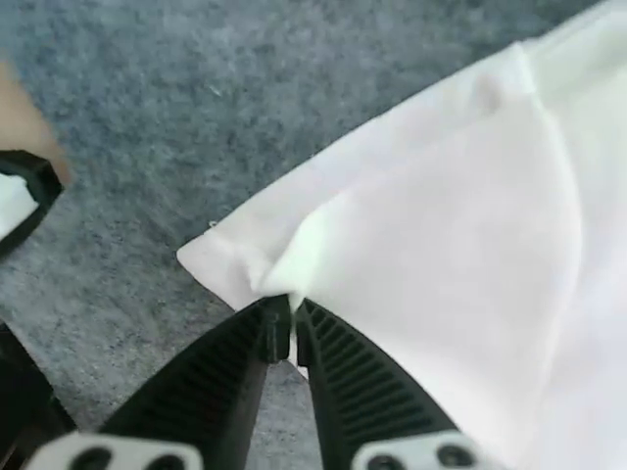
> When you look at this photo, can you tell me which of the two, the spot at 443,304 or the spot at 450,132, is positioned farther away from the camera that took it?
the spot at 443,304
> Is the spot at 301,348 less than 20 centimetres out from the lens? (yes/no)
yes
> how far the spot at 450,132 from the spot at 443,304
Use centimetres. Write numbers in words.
five centimetres
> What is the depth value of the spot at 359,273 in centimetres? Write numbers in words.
thirteen centimetres
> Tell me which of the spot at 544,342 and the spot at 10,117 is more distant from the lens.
the spot at 544,342
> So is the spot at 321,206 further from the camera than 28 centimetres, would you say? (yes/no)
no
